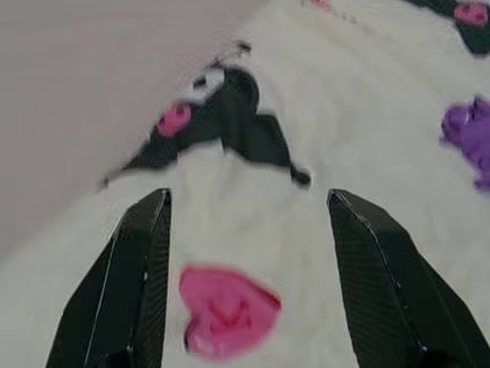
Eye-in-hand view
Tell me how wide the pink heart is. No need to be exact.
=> 6 cm
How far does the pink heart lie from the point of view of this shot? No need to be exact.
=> 31 cm
